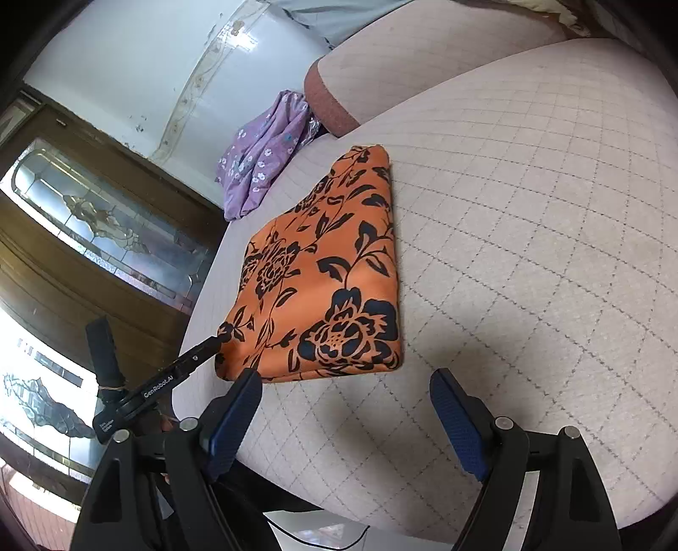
How far back from the lens is point x=422, y=106?
(A) 37.7cm (B) 16.8cm (C) 25.2cm
(A)
If I drew a straight line from point x=439, y=80 to point x=459, y=323, how long would it be?
(A) 95.8cm (B) 55.2cm
(B)
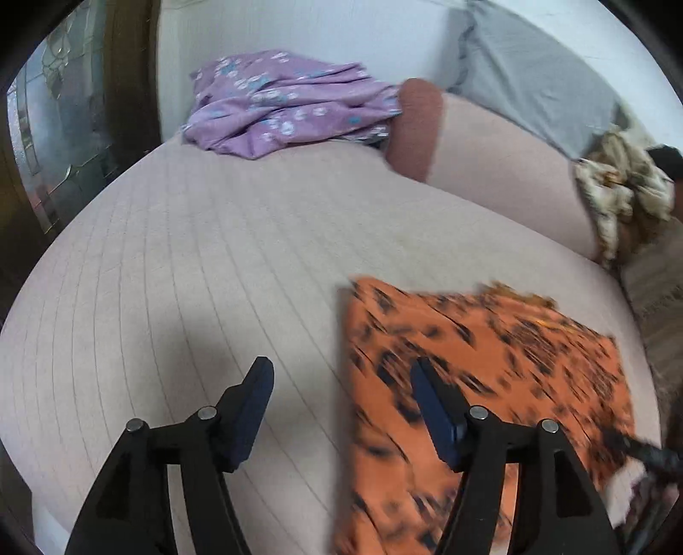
How far back from the lens is point x=483, y=401?
(A) 26.9cm (B) 18.8cm
(B)
If I drew a straight line from point x=483, y=401 to point x=325, y=239, how long would it be?
(A) 12.7cm (B) 24.8cm
(B)
